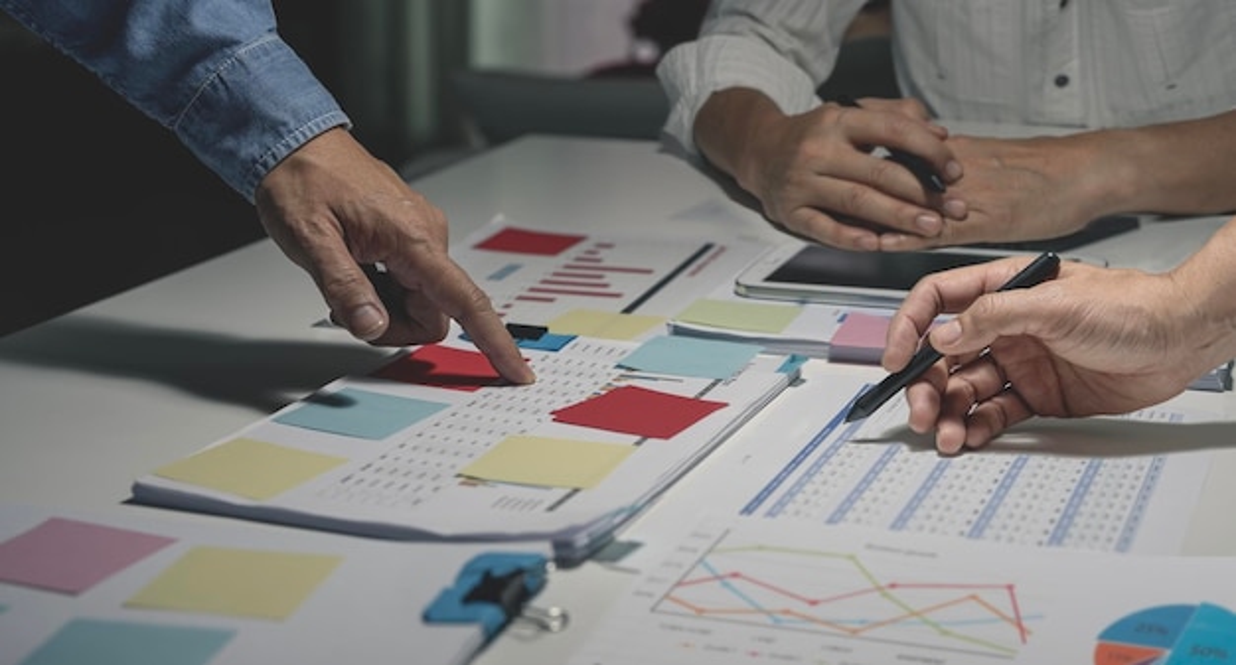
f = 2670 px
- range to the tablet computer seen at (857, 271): 55 inches
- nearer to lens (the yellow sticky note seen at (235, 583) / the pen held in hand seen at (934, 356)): The yellow sticky note
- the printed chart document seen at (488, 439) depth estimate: 44 inches
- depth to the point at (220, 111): 50 inches
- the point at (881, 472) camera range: 43 inches
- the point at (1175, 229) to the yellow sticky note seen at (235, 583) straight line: 28 inches
